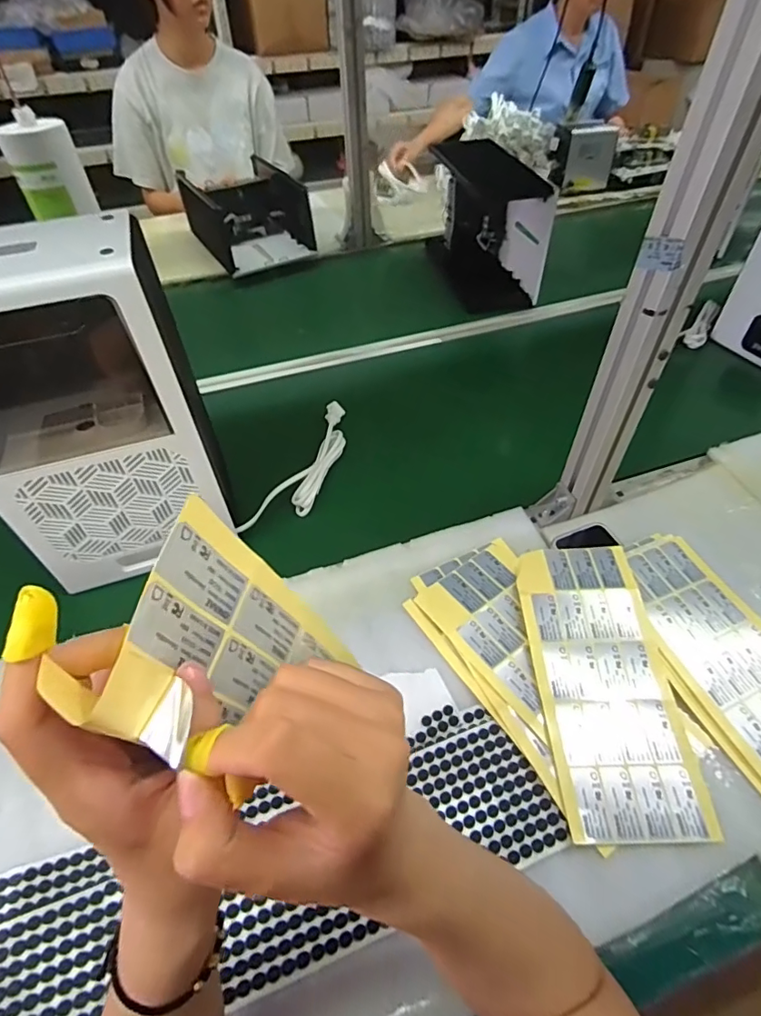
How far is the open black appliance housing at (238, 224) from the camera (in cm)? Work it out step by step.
Edges: (189, 227), (309, 200)
Physical size ≈ 28.3 cm
Size in the image = √((309 - 189)² + (227 - 200)²) = 123 px
Focal length ≈ 510 px
Distance from the camera = focal length · physical size / size in the image = 510 · 28.3 / 123 = 117.3 cm
